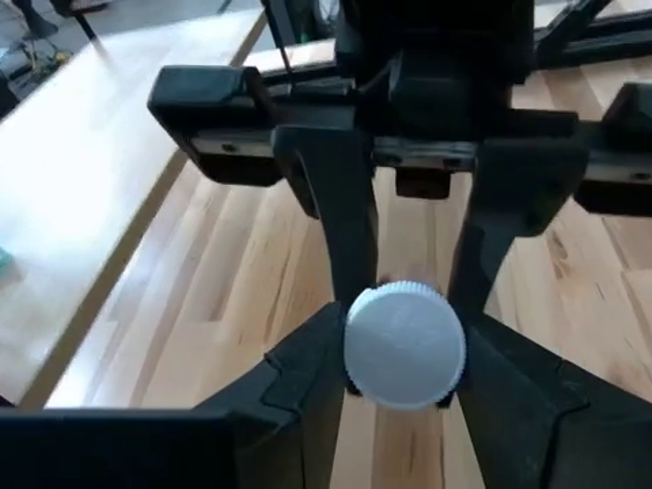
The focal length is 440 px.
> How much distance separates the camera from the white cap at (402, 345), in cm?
9.0 cm
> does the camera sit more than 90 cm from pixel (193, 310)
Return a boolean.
false
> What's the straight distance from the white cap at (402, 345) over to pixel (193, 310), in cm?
32.9 cm
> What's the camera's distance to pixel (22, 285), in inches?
9.1 in
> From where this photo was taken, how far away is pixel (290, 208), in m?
0.448 m
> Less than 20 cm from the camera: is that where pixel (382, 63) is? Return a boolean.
true
